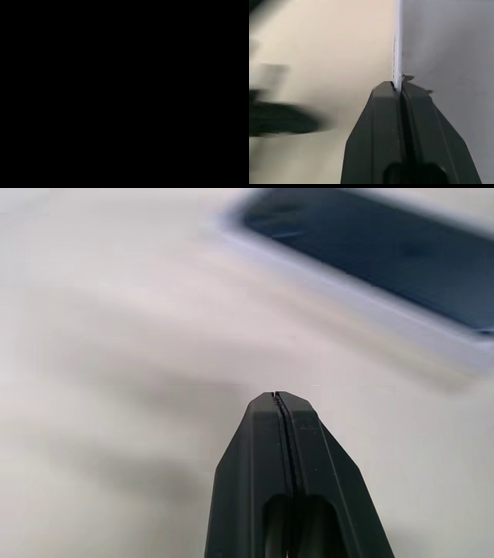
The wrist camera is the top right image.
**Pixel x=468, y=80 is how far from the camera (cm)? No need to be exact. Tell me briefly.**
Roughly 13 centimeters.

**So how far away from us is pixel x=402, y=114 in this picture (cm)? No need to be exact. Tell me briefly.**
Its depth is about 8 centimeters.

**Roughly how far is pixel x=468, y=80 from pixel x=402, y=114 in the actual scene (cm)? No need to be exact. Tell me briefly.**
Best guess: 6 centimeters.

